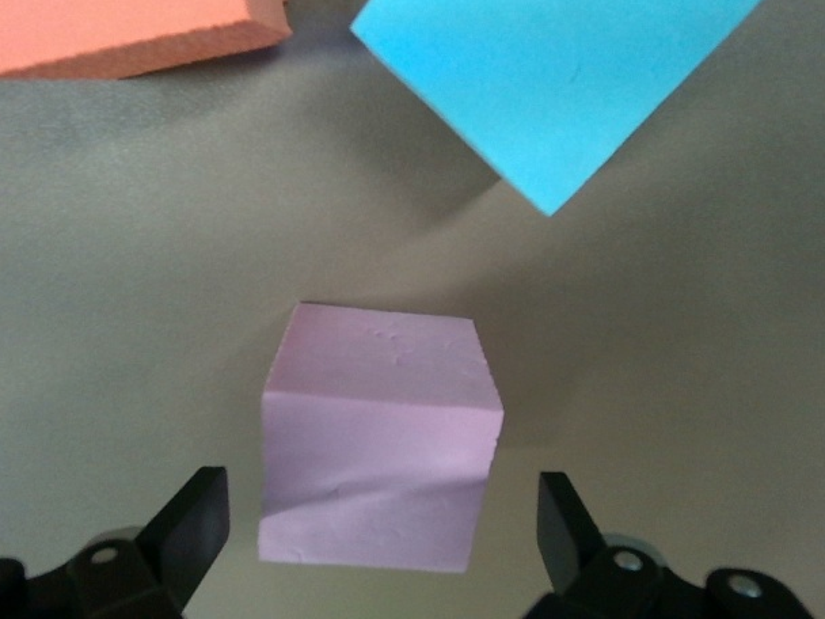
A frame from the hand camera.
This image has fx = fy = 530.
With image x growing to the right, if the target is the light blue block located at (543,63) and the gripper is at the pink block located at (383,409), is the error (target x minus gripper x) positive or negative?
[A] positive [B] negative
[A] positive
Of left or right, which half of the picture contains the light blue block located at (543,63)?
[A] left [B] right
[B] right
